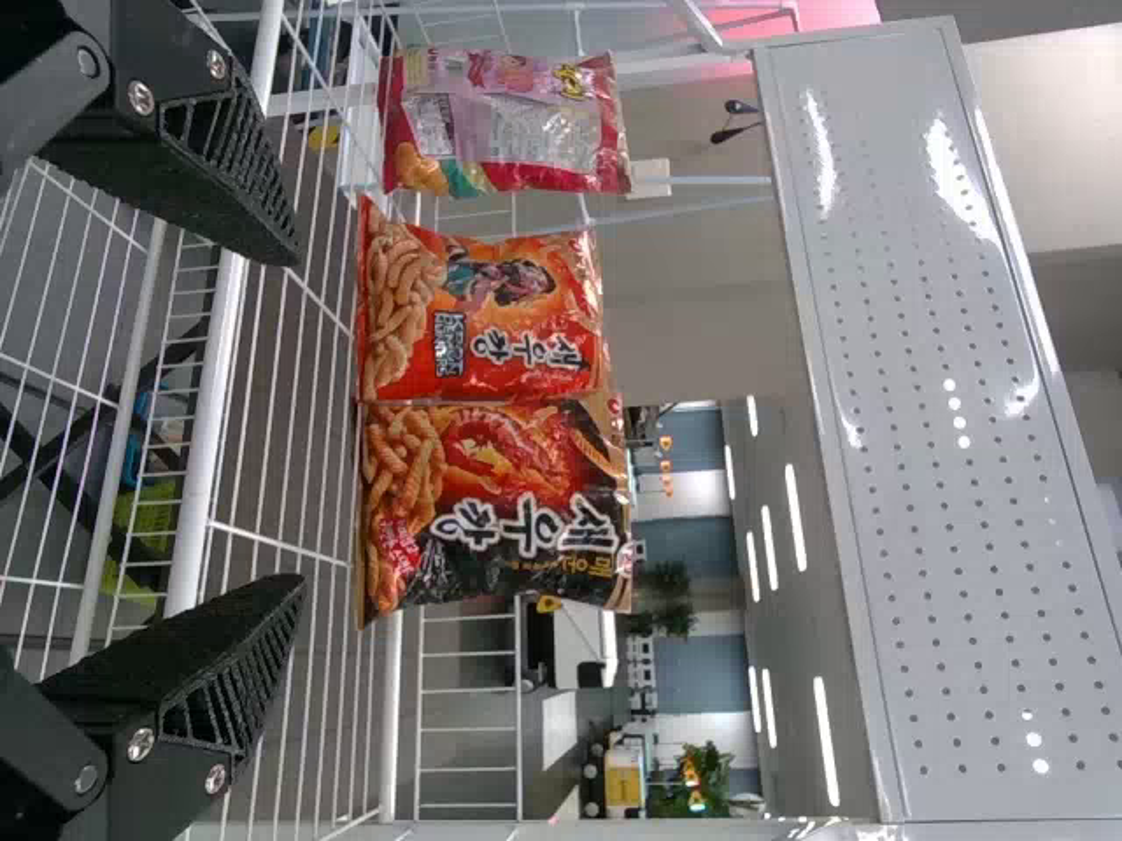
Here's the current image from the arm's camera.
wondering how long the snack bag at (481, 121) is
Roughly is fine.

22 cm

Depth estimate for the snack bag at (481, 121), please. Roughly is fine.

62 cm

